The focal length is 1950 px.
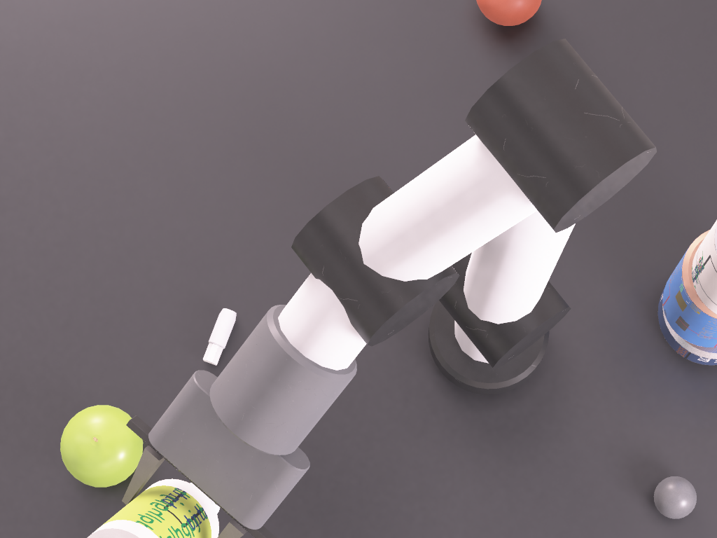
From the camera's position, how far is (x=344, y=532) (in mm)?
1568

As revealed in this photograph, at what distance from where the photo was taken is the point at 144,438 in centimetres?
132.9

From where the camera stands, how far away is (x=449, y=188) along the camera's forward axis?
1.134 m

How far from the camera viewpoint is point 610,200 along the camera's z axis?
1630mm

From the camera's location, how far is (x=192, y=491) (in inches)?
53.32

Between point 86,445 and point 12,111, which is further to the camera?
point 12,111

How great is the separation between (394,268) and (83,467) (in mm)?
439

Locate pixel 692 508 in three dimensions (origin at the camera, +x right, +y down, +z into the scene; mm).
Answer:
(264, 190, 1547)

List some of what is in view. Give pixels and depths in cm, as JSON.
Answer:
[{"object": "bottle", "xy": [164, 514], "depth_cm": 131.3}]

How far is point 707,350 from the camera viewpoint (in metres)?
1.564

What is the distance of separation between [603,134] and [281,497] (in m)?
0.379

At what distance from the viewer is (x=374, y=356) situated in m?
1.601

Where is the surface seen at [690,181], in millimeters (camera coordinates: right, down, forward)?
(278, -74, 1633)

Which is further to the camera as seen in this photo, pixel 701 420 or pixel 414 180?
pixel 701 420

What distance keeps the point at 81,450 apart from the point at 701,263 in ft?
1.639

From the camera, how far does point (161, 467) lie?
5.189 feet

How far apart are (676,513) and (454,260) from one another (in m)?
0.456

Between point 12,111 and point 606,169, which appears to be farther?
point 12,111
